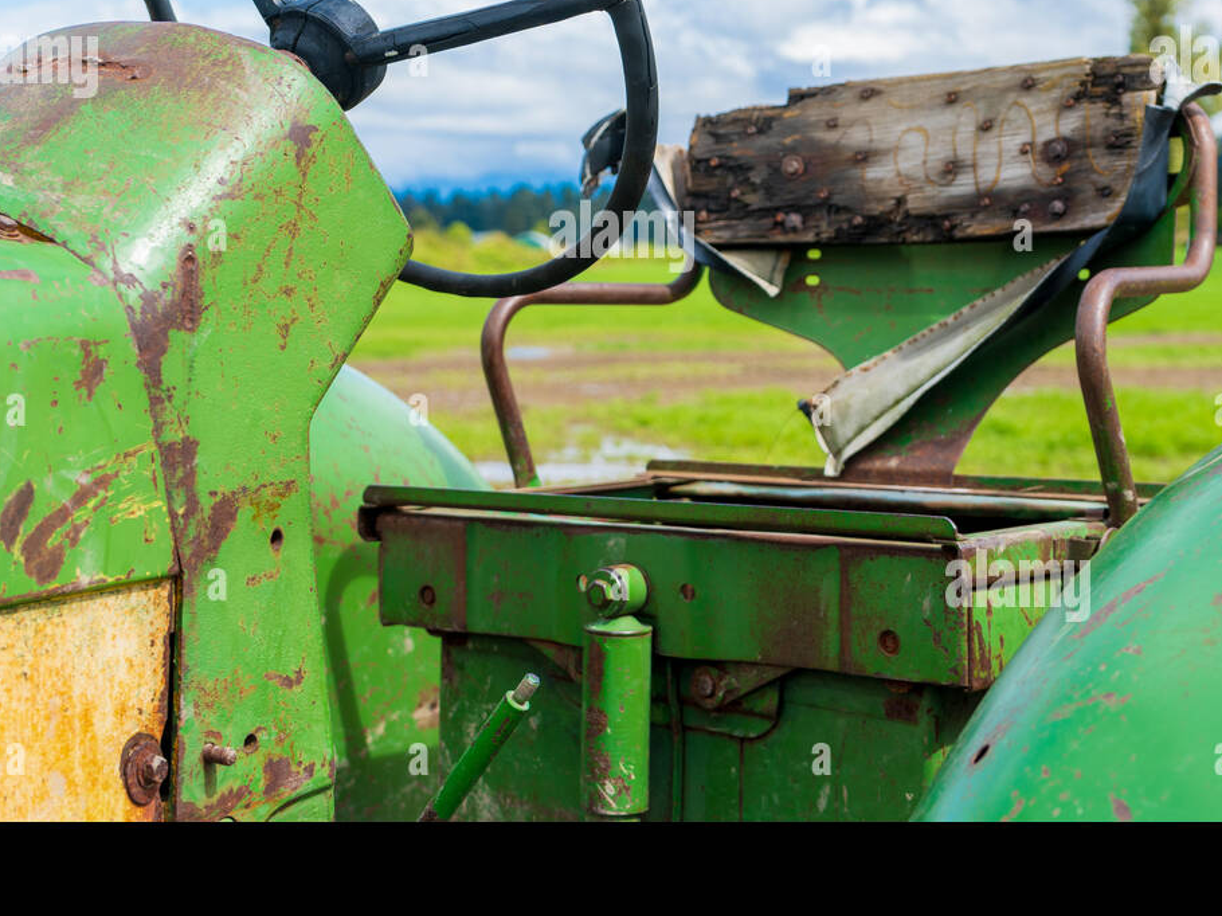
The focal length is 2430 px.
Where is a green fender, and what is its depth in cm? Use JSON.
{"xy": [349, 597], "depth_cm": 216.7}
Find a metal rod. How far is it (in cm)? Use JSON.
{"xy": [1139, 285], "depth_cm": 199.8}
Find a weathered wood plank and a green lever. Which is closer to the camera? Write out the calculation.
Weathered wood plank: pixel (923, 156), depth ≈ 234.6 cm
Green lever: pixel (482, 750), depth ≈ 178.6 cm
Depths: 178.6 < 234.6
Closer: green lever
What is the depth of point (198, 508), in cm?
161.2
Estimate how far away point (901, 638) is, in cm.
173.6
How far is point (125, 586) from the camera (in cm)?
157.1
